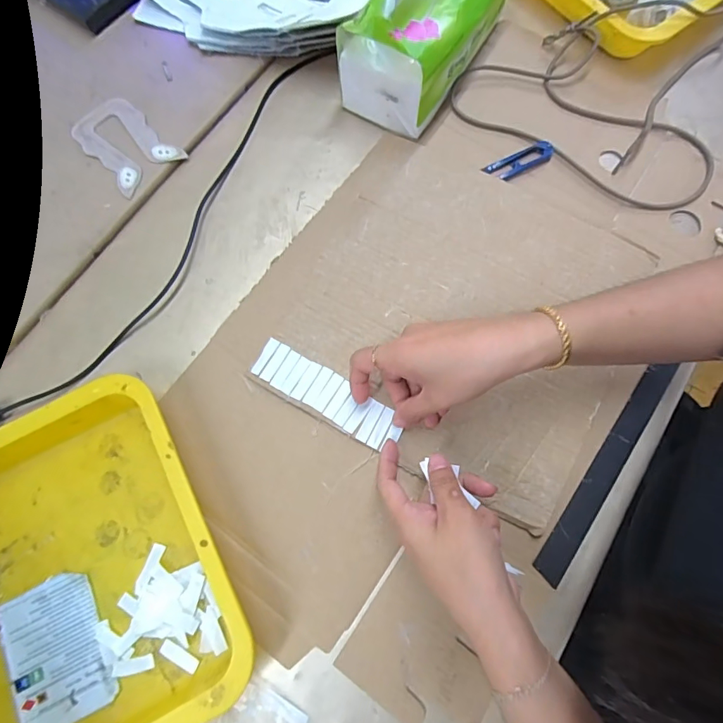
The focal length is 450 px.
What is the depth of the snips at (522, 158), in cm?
44.8
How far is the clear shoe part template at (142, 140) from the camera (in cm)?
46.5
